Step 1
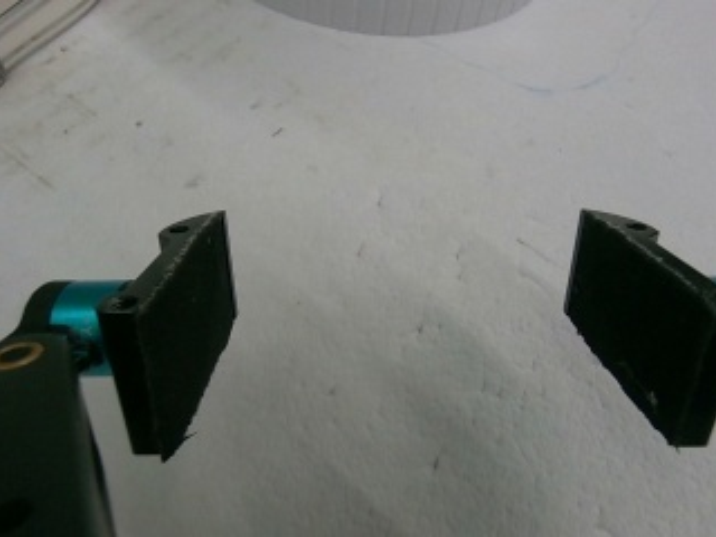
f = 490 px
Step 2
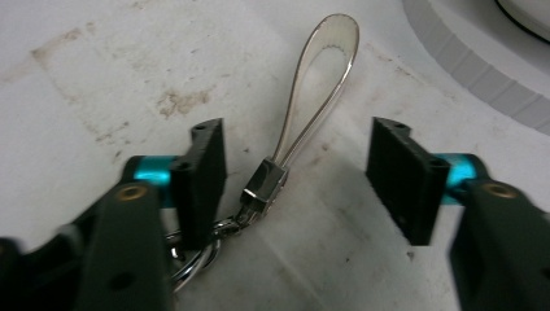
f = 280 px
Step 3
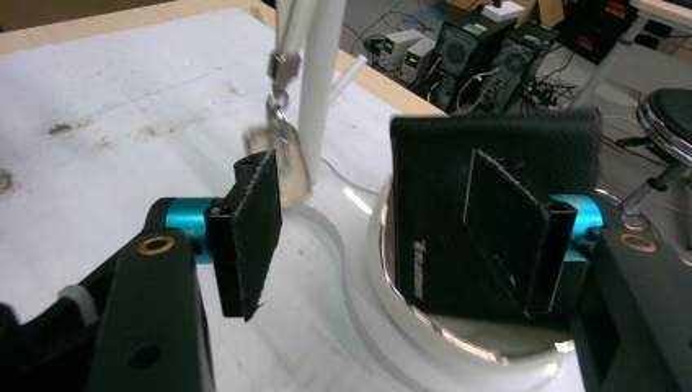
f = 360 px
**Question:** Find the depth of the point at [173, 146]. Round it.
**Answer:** 32 centimetres

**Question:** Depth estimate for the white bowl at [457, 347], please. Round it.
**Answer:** 17 centimetres

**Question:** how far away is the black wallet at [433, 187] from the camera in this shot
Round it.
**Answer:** 19 centimetres

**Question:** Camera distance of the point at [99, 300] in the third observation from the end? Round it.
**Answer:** 7 centimetres

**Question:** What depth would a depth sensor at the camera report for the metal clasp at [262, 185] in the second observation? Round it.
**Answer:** 9 centimetres

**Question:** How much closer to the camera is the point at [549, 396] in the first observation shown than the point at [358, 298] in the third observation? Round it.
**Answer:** 11 centimetres

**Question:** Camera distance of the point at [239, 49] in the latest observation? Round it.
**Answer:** 44 centimetres

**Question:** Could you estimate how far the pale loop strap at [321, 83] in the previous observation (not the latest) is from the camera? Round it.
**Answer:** 12 centimetres

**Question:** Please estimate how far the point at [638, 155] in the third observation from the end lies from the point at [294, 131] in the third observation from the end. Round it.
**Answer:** 12 centimetres

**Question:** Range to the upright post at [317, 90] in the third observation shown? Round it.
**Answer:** 23 centimetres

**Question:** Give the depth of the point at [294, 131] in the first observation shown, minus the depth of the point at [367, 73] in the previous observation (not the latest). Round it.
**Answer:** 3 centimetres

